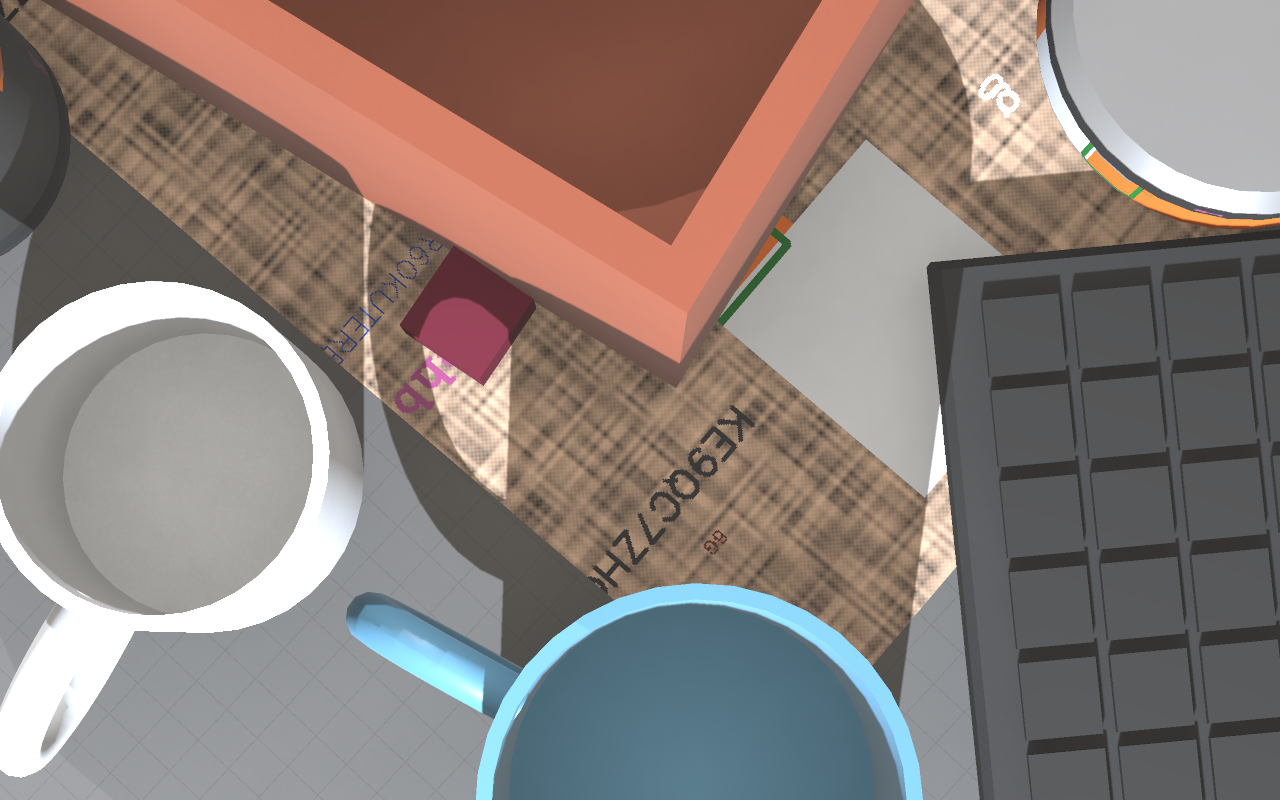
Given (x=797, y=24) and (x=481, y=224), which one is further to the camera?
(x=797, y=24)

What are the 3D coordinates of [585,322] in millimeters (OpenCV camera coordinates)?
(-11, -16, 715)

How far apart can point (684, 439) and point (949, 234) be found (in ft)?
0.24

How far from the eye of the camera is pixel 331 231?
29.27 inches

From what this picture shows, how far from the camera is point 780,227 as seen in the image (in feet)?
2.44

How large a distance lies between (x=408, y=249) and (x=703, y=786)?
5.13 inches

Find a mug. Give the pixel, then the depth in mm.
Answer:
(667, 701), 732 mm

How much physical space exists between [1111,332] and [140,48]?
0.688 feet

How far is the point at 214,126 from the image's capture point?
745mm

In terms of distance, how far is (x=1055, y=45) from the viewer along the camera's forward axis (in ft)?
2.35

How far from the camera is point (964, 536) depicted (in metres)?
0.73

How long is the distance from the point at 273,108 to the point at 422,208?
0.124 feet

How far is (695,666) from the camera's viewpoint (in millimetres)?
733

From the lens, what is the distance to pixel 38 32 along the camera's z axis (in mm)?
746

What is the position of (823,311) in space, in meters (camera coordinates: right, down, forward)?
(0.039, -0.019, 0.742)

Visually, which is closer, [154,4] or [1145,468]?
[154,4]

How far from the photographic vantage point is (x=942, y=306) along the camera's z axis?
2.391ft
